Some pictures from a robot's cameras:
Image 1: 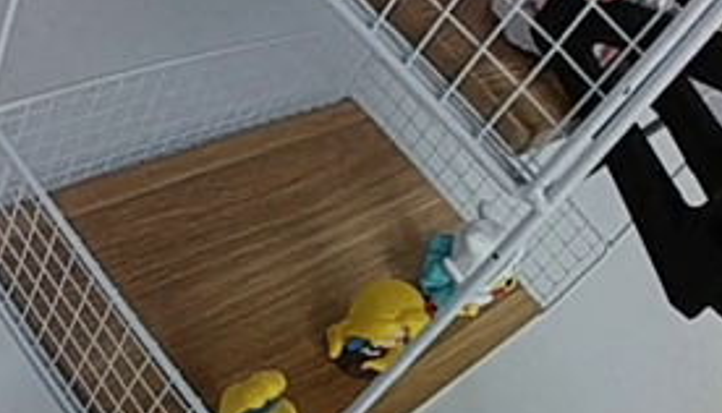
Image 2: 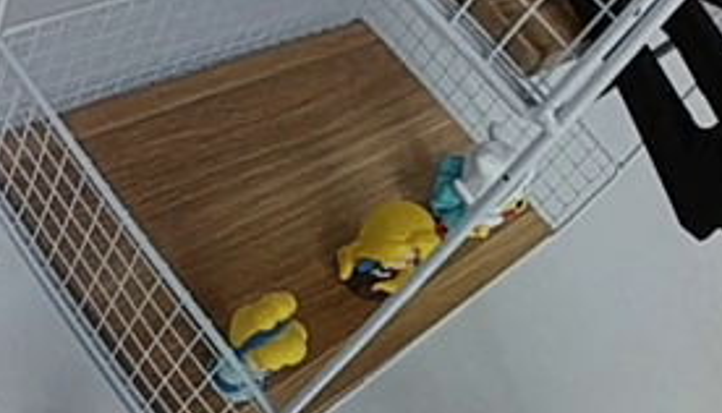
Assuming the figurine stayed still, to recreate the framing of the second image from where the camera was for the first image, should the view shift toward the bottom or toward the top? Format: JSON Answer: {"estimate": "toward the bottom"}
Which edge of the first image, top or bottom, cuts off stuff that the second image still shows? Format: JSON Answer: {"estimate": "bottom"}
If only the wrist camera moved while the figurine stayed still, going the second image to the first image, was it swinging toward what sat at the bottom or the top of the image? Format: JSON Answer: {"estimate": "the top"}
